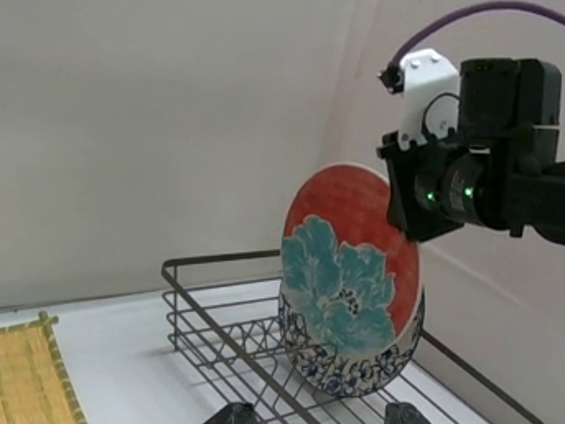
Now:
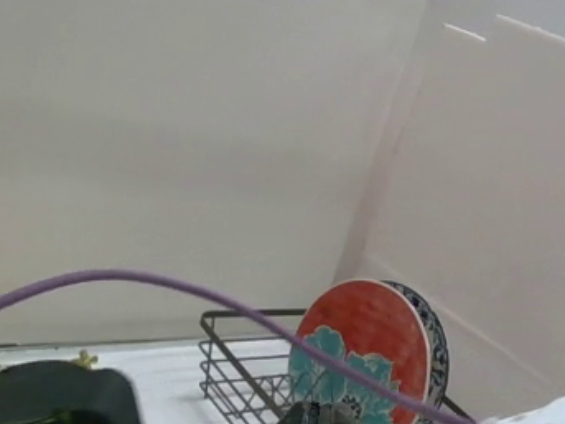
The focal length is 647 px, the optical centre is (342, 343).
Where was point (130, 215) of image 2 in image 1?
[77, 162]
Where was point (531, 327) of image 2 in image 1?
[508, 253]
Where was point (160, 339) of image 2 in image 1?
[124, 292]
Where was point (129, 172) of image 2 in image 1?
[69, 114]
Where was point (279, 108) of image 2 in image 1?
[227, 34]
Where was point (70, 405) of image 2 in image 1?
moved
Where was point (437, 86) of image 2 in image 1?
[396, 0]
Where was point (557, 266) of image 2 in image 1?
hidden
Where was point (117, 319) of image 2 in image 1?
[76, 274]
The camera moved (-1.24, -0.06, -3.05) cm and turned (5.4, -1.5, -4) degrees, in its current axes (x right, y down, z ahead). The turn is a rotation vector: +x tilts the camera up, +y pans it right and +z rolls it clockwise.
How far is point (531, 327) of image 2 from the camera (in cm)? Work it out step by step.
In image 1: (508, 253)
Lens distortion: small
Corrected for the turn = (508, 253) rotated by (-5.4, 1.5, 4) degrees = (529, 326)
Shift in x = 529 - 531 = -2 px, too small to triangulate
Estimated depth ≈ 89.4 cm
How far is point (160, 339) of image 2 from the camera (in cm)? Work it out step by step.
In image 1: (124, 292)
Lens distortion: small
Corrected for the turn = (124, 292) rotated by (-5.4, 1.5, 4) degrees = (145, 339)
Shift in x = 145 - 160 = -15 px
Pixels from centre = 145 - 342 = -197 px
Depth = (focal length * move right - pixels from centre * move ahead) / shift = (647 * (-1.24) - (-197) * (-3.05)) / (-15) = (-802.28 - 600.85) / (-15) = -1403.13 / (-15) = 93.5 cm
